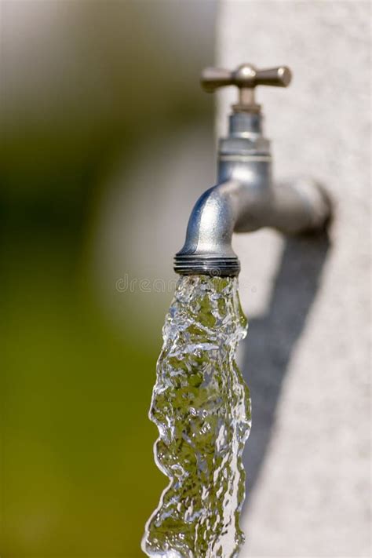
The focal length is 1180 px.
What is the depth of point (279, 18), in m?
0.632
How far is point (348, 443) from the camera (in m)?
0.606
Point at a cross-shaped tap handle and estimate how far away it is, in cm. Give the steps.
Location: (245, 82)
Opposite edges: (201, 83), (290, 79)
Size in pixels = √((290 - 201)² + (83 - 79)²) = 89 px
Actual size ≈ 4.4 cm
Depth = focal length · actual size / size in pixels = 1180 · 4.4 / 89 = 58.3 cm
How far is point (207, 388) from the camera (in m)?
0.531
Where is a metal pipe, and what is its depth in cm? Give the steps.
Location: (246, 202)
Opposite edges: (190, 273), (270, 154)
Size in pixels = √((270 - 190)² + (273 - 154)²) = 143 px
Actual size ≈ 7.0 cm
Depth = focal length · actual size / size in pixels = 1180 · 7.0 / 143 = 57.8 cm
